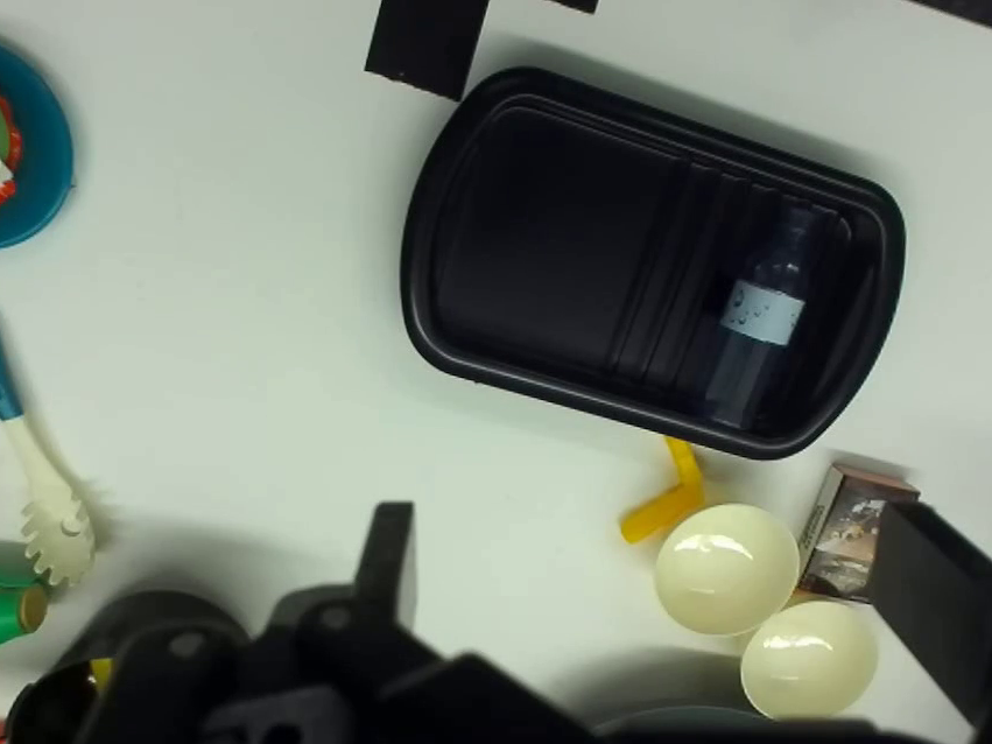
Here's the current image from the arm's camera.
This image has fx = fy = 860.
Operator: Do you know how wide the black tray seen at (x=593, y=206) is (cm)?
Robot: 15.2
